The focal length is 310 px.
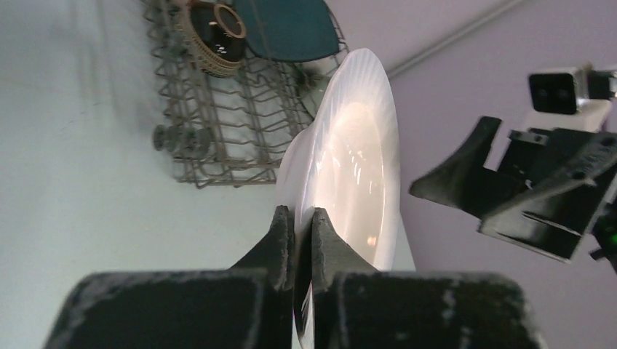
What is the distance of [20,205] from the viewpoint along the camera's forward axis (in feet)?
0.831

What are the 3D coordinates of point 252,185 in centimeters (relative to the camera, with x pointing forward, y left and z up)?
(46.5, 8.6, -1.6)

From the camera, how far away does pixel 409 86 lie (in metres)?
0.985

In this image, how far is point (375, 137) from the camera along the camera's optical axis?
21.4 centimetres

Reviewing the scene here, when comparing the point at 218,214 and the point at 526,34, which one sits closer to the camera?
the point at 218,214

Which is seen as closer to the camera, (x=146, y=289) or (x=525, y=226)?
(x=146, y=289)

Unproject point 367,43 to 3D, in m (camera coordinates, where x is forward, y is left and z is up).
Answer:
(0.892, -0.163, 0.376)

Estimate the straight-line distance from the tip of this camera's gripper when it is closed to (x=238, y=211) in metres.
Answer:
0.295

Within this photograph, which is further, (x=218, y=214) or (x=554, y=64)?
(x=554, y=64)

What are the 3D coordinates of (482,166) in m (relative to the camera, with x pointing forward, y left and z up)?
(0.313, -0.172, 0.009)

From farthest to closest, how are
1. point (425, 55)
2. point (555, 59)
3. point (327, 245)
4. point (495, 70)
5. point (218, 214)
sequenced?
point (425, 55) → point (495, 70) → point (555, 59) → point (218, 214) → point (327, 245)

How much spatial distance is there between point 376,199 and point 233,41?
0.339 m

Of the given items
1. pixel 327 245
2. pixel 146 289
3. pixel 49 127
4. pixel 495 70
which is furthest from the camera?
pixel 495 70

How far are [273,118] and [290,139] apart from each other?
4.9 cm

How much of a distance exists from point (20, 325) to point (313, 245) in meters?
0.271

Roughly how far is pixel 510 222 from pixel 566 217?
5.0 cm

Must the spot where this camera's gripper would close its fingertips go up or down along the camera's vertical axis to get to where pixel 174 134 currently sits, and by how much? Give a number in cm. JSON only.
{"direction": "up", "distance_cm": 6.2}

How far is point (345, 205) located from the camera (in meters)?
0.206

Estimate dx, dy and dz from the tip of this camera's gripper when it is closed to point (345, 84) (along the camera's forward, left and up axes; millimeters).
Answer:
(10, -20, 64)

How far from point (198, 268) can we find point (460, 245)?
0.714m

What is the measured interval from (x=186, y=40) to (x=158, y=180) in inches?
7.94

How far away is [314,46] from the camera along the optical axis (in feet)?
1.861

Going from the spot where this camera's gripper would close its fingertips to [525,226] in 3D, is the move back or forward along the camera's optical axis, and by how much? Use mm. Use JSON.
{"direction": "forward", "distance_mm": 78}

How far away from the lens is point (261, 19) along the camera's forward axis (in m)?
0.542

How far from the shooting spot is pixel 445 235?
856 millimetres

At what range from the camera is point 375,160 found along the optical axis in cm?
22.1

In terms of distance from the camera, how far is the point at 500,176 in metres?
0.301
